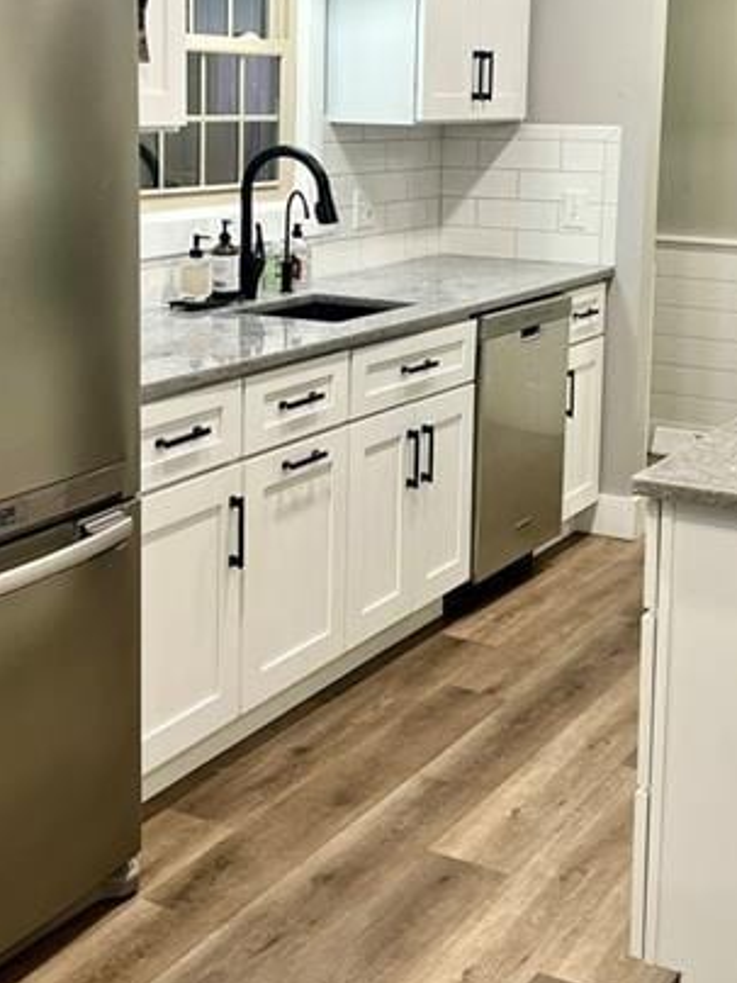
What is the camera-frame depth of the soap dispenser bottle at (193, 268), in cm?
377.9
